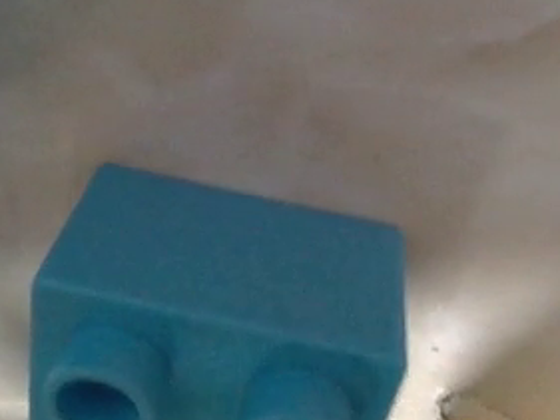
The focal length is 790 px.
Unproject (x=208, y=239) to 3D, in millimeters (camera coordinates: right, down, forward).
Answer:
(-7, 3, 71)

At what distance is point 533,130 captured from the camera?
0.071 meters

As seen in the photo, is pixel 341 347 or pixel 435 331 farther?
pixel 435 331

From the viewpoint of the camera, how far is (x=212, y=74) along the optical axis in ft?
0.235

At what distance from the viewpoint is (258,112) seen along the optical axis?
0.240 feet

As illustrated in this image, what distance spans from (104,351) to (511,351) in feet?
0.151

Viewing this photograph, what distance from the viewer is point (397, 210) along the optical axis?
0.078 m

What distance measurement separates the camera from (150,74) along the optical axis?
0.072 metres

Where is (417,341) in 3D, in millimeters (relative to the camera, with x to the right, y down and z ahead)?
(15, 14, 87)

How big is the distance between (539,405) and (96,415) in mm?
51

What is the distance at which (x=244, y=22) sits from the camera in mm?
68

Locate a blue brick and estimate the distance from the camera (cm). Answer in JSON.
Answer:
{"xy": [216, 345], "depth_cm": 6.4}

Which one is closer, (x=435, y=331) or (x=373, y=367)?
(x=373, y=367)

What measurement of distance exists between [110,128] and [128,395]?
0.027 m

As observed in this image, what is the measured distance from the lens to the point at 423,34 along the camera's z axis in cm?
6.7

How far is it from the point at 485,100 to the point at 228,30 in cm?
2.4

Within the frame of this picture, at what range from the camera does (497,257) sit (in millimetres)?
80
